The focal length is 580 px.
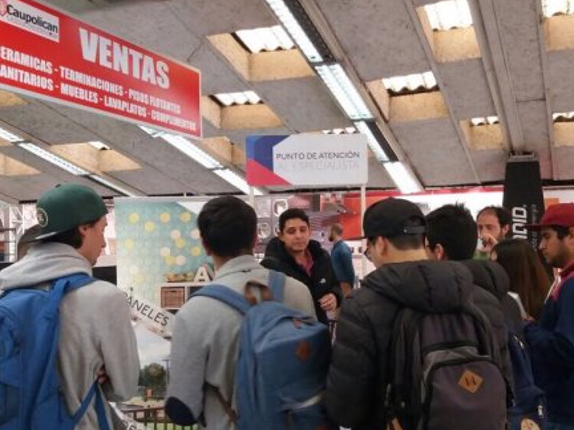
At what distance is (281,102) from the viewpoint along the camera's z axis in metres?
8.27

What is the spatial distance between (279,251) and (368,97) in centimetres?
482

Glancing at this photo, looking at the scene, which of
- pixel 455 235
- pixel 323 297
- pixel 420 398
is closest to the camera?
pixel 420 398

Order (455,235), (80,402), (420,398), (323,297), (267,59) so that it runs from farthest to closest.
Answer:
(267,59), (323,297), (455,235), (80,402), (420,398)

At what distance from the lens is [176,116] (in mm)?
4501

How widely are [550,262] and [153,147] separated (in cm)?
898

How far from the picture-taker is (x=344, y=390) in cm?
134

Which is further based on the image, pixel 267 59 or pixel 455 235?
pixel 267 59

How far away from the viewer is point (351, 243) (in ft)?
22.5

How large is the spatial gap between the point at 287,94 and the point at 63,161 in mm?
5300

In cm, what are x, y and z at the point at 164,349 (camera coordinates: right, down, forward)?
(-74, 82, 357)

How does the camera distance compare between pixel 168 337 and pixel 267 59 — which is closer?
pixel 168 337

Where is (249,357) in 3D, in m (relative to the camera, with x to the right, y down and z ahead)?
(-0.09, 0.36, 1.46)

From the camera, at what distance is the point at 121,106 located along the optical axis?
3939mm

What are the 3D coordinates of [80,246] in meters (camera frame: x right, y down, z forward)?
(-0.59, 0.09, 1.70)

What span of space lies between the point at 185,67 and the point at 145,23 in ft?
6.11

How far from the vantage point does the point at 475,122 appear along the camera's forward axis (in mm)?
9718

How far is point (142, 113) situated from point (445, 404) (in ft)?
11.2

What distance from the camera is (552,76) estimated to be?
703cm

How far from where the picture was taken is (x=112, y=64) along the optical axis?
3.89 metres

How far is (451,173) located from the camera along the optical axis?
35.1ft

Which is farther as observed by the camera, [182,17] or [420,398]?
[182,17]

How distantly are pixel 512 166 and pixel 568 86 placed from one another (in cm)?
246
